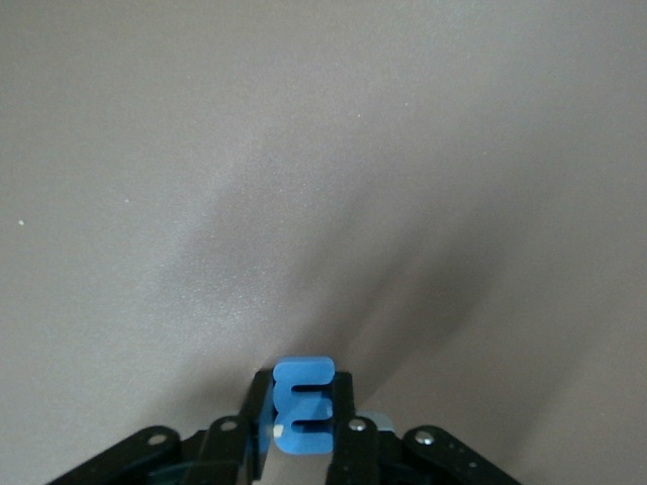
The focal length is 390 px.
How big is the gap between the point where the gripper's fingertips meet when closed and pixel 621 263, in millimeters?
146

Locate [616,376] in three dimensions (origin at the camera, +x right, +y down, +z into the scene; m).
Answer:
(0.122, 0.055, 0.164)

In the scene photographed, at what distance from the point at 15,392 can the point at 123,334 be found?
0.048 meters

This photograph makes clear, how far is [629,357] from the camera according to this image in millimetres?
165

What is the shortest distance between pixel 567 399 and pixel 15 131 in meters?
0.250

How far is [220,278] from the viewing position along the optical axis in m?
0.157

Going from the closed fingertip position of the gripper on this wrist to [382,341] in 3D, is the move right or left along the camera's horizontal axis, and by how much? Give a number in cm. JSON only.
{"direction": "right", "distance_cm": 3.3}

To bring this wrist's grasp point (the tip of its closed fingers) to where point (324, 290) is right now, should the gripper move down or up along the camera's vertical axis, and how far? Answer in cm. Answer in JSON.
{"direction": "up", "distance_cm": 4.5}

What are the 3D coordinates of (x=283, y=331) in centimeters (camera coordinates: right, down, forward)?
(-1.7, 3.4, 15.8)

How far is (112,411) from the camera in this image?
15.5 cm

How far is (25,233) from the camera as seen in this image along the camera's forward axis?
154 mm

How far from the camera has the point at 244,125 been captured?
0.158 m

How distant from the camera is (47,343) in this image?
154 millimetres

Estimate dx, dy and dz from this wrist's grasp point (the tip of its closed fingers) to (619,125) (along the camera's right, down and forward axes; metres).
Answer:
(0.134, -0.114, 0.000)

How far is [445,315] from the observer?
0.162 meters

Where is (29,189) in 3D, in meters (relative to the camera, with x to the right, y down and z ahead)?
(-0.118, -0.023, 0.154)

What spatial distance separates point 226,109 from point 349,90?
50 mm

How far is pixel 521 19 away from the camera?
0.163 meters

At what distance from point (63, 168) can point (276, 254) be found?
0.091 metres

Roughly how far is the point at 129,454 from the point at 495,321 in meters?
0.138

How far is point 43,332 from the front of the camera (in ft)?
0.506

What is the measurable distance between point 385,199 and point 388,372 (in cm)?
7.1
